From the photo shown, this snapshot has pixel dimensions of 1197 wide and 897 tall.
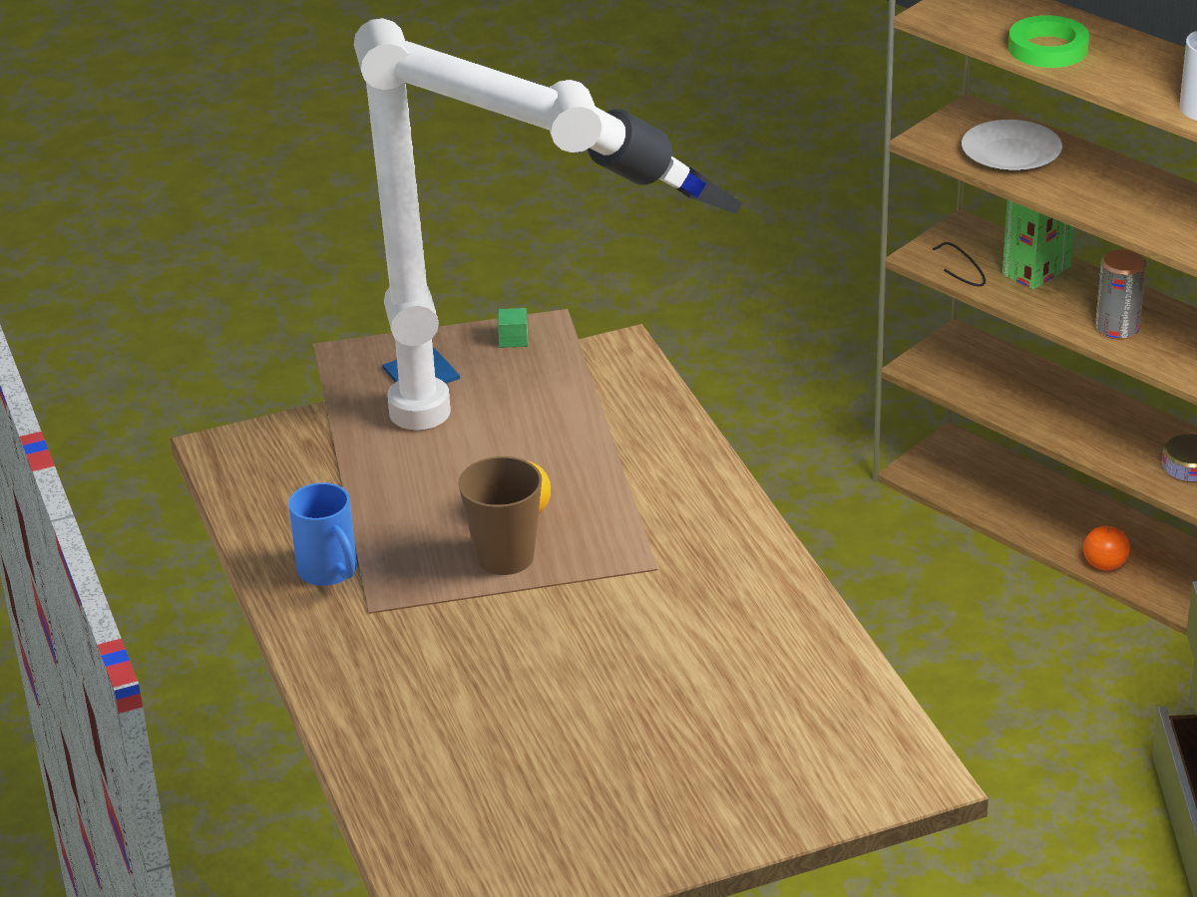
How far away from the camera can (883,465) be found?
463.3cm

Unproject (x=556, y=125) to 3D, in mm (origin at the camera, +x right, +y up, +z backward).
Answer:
(-44, 336, -2878)

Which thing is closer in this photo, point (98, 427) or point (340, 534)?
point (340, 534)

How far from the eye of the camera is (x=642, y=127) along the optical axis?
2965mm

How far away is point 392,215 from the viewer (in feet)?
9.990

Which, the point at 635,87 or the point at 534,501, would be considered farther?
the point at 635,87

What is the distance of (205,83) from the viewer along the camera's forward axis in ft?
18.942

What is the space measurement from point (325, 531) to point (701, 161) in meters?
2.639

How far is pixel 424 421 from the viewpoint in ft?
10.473

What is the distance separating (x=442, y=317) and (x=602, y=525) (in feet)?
6.671

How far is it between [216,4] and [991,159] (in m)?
2.434

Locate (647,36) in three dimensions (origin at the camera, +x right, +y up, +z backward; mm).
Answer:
(105, 874, -5877)

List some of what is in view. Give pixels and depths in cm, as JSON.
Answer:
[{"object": "cup", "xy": [502, 511], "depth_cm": 291.9}, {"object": "mug", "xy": [322, 533], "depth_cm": 294.3}]

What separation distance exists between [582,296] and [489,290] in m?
0.173

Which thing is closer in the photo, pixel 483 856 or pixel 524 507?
pixel 483 856

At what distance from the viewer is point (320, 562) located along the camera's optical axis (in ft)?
9.730

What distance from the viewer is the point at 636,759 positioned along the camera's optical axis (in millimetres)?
2748

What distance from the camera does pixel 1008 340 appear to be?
491.9 centimetres
